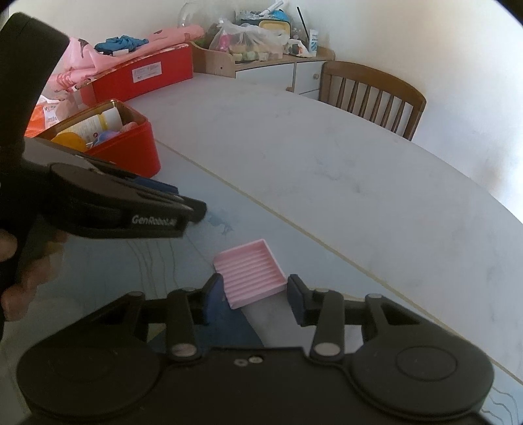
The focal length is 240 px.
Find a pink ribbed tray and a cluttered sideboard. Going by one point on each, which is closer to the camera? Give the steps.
Pink ribbed tray: pixel (249, 273), depth ≈ 15.7 cm
Cluttered sideboard: pixel (261, 33), depth ≈ 58.2 cm
Compare the depths: 15.7 < 58.2
Answer: pink ribbed tray
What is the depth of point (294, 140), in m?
0.315
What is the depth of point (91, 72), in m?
0.302
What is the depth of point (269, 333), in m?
0.147
